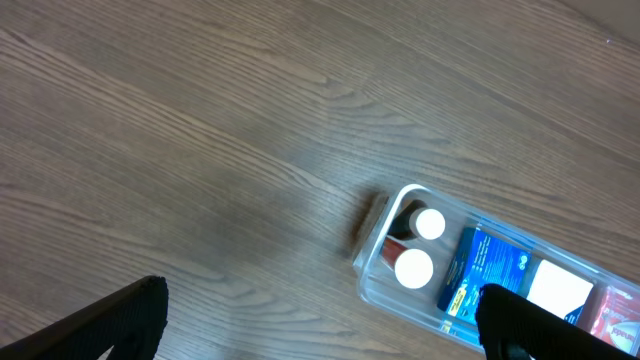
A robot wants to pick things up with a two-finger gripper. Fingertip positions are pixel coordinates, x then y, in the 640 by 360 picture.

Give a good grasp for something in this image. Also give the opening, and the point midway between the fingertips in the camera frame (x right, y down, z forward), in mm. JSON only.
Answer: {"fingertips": [[386, 286], [416, 236]], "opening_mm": 55, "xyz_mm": [77, 77, 313]}

